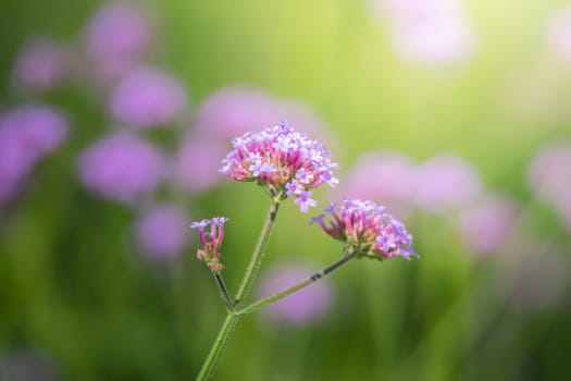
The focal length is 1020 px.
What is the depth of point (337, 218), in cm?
31.1
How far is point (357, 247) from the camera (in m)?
0.30
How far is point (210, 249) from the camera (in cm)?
29.4
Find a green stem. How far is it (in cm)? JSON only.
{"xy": [294, 287], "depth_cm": 27.5}
